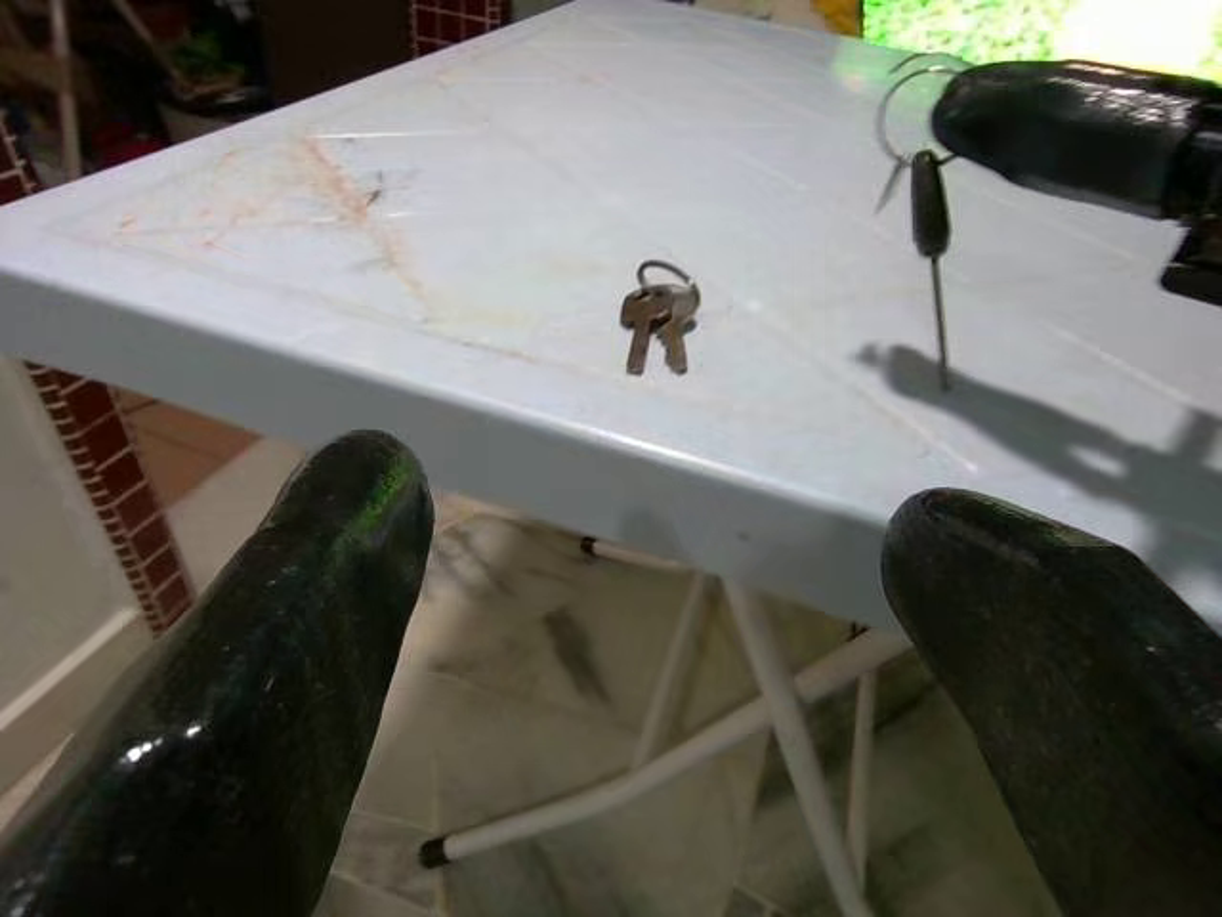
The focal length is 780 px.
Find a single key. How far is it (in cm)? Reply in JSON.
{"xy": [927, 201], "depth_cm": 23.8}
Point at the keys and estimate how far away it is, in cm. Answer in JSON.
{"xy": [661, 318], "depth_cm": 28.6}
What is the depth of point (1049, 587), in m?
0.072
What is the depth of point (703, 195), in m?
0.402
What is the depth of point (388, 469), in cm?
9.1
